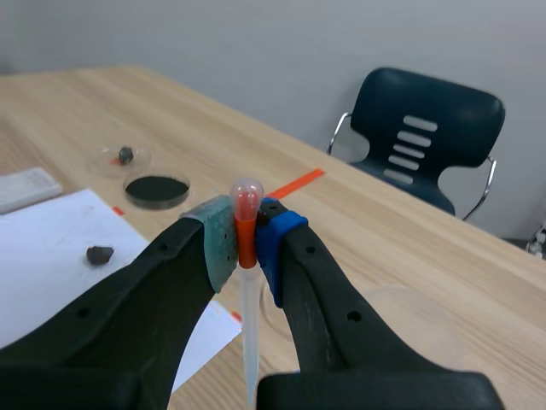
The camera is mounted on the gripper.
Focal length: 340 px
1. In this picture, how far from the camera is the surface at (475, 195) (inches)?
That's 48.6 in.
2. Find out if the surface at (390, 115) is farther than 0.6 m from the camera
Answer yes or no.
yes
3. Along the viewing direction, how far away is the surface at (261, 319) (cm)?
It's roughly 32.9 cm from the lens.
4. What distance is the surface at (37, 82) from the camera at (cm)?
Close to 71.5 cm.
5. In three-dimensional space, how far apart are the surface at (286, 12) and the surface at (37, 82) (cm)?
It's about 75.4 cm.
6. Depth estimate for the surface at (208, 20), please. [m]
It's 1.116 m away.
